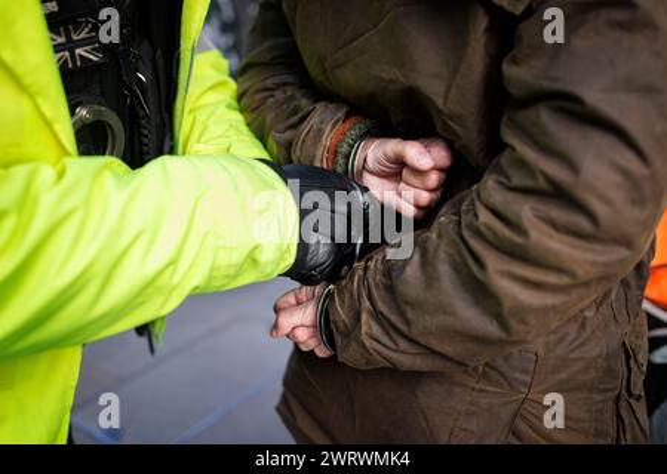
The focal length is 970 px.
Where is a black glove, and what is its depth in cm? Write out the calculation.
Pixel: (329, 222)
Edges: (322, 168), (335, 280)
Size in the image = √((335 - 322)² + (280 - 168)²) = 113 px
Physical size ≈ 12.5 cm
Depth = focal length × physical size / size in the image = 970 × 12.5 / 113 = 107.3 cm
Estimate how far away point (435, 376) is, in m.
1.12
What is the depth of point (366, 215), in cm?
111.0
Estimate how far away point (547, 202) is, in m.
0.94
